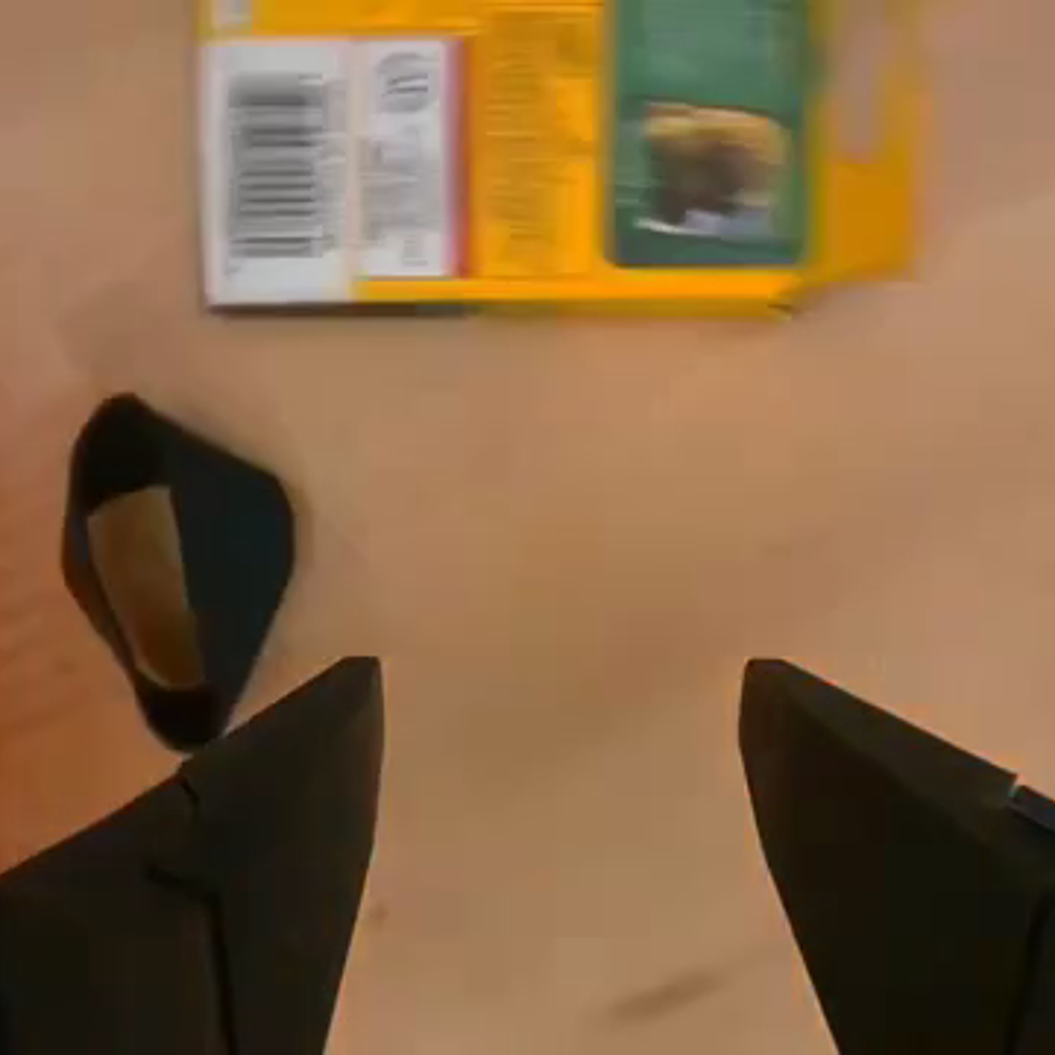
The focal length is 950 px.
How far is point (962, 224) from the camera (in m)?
0.163
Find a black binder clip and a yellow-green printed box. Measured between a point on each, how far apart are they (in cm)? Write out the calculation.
Black binder clip: pixel (177, 572), depth ≈ 16.3 cm
Yellow-green printed box: pixel (549, 147), depth ≈ 15.2 cm
Difference across the image ≈ 9.3 cm
Depth difference = 16.3 − 15.2 = 1.1 cm
Straight-line distance = √(difference across the image² + depth difference²) = √(9.3² + 1.1²) = 9.4 cm
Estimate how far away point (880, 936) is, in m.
0.077
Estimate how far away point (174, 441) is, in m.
0.155
